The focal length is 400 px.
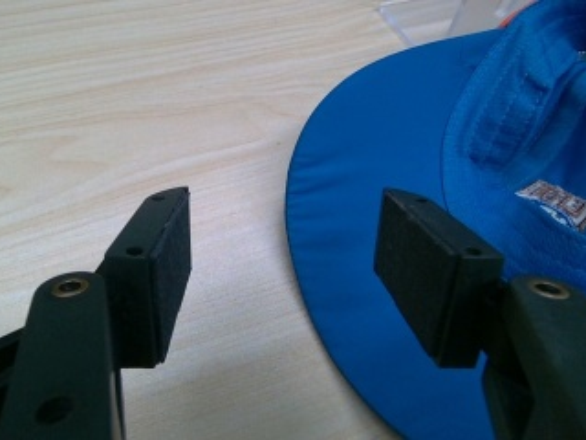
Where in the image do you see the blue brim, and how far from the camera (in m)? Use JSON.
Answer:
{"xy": [365, 211], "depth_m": 0.158}

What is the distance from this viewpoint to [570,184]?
179 mm

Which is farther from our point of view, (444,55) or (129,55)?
(129,55)

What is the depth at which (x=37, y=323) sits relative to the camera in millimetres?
59

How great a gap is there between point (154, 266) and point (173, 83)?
0.512 ft

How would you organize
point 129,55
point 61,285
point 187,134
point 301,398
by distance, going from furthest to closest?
point 129,55, point 187,134, point 301,398, point 61,285

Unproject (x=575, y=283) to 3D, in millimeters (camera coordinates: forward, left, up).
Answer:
(142, -95, -21)

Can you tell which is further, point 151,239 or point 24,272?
point 24,272

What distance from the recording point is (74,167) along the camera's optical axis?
16.8 cm

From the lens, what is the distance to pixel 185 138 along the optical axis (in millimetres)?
184

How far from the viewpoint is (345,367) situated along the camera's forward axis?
0.444ft

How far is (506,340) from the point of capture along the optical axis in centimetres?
7.5

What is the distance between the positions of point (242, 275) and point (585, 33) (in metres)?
0.194

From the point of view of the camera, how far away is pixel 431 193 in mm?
168

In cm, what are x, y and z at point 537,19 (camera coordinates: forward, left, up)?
(18.1, -10.6, 8.7)

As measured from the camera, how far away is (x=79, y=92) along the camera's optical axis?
0.192m

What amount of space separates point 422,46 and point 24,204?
17.6cm

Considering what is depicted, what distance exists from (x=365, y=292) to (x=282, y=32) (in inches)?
6.49
